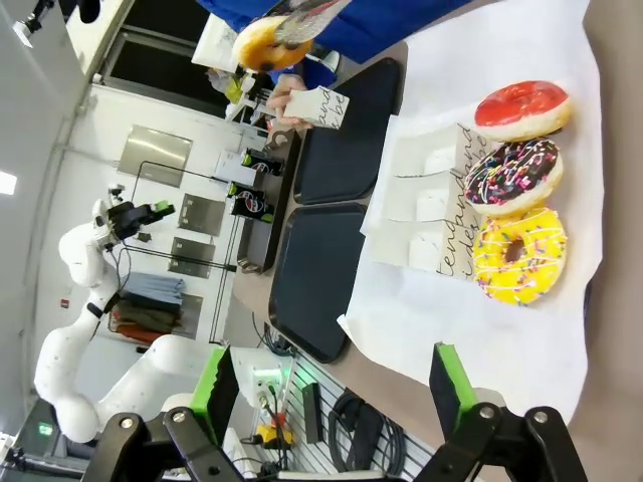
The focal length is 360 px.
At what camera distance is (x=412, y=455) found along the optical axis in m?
0.55

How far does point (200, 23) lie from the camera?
401.8 centimetres

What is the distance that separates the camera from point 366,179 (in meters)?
0.59

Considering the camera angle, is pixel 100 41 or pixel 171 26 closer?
pixel 100 41

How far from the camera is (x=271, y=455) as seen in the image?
99.5cm

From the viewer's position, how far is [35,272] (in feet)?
11.33

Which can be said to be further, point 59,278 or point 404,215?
point 59,278

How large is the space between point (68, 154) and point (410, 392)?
4685mm

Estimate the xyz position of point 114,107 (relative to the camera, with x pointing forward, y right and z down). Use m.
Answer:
(3.741, -2.565, -1.728)

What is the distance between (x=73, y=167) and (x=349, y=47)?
4271 millimetres

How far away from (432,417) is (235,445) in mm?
966

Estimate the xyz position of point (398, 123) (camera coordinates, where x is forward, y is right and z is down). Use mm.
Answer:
(472, 104, -172)

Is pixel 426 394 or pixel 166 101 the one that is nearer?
pixel 426 394

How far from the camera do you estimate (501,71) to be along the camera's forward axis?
347mm

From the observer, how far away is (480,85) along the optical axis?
373 millimetres

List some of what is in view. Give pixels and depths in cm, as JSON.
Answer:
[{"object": "white paper sheet", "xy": [502, 330], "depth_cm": 30.4}]

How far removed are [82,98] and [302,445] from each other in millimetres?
4590

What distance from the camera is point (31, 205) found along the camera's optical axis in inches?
119.76
